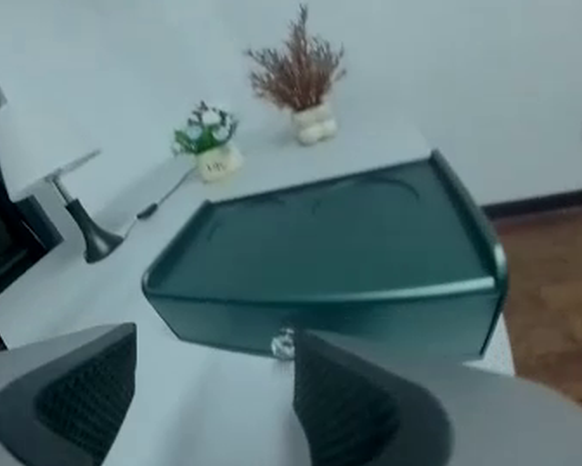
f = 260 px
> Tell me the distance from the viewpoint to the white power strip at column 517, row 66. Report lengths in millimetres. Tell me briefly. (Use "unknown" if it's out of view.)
unknown
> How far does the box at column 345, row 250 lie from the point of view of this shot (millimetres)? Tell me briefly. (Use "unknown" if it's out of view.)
The box at column 345, row 250 is at a depth of 171 mm.
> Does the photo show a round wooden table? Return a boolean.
false
